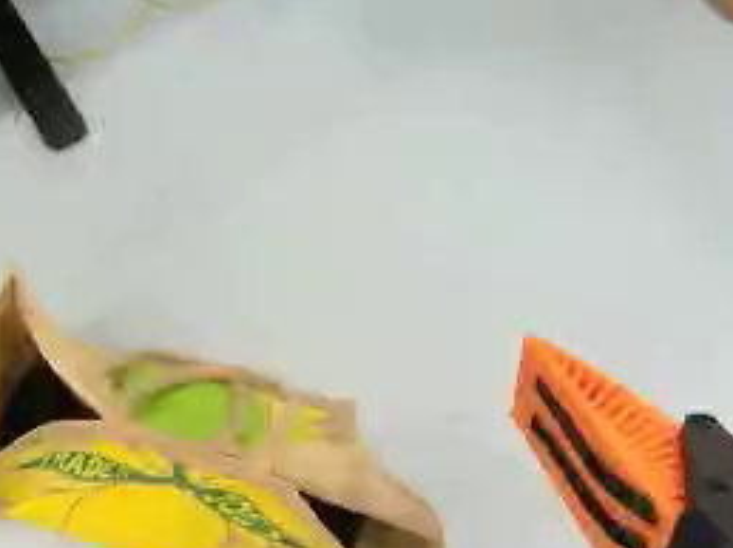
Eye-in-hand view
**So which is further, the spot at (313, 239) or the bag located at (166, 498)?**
The spot at (313, 239).

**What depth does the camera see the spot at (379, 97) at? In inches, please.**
43.4 in.

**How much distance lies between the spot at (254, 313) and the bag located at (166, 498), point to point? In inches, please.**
12.6 in.

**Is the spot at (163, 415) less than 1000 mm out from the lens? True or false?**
True.

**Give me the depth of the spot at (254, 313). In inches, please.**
37.5 in.

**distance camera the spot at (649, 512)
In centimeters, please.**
14.0 cm.

